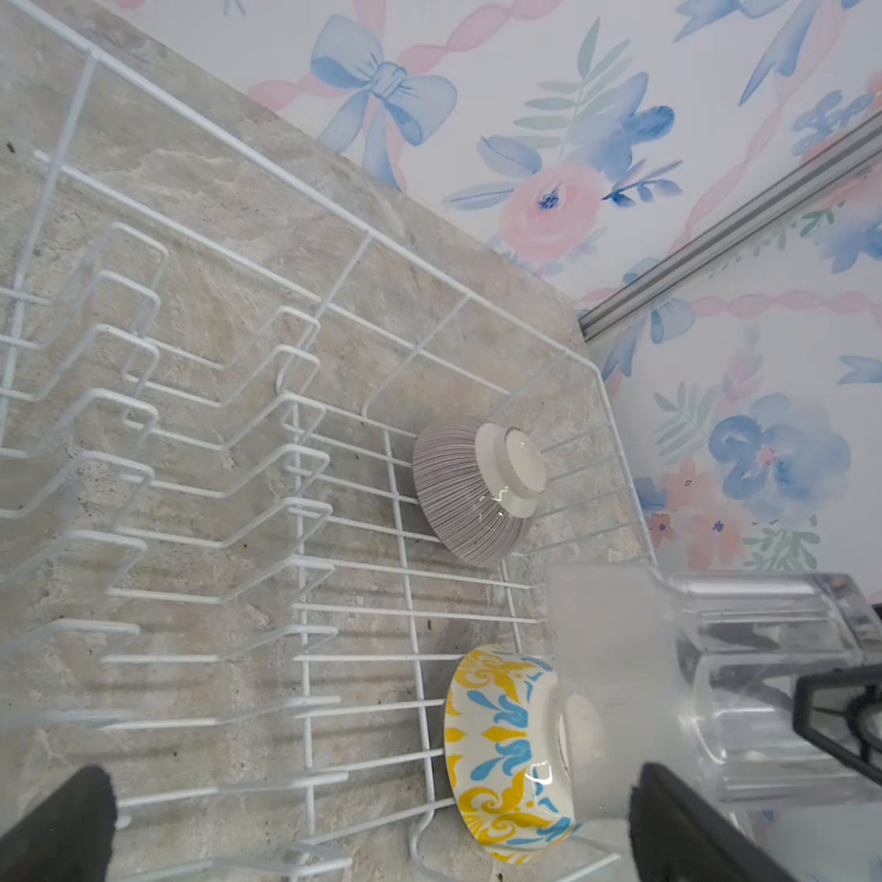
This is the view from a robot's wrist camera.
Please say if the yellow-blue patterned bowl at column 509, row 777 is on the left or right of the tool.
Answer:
Right.
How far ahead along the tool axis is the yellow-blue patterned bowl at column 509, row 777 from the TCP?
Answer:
13.4cm.
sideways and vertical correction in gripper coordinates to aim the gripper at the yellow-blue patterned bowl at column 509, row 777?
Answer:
7.8cm to the right, then 17.9cm down.
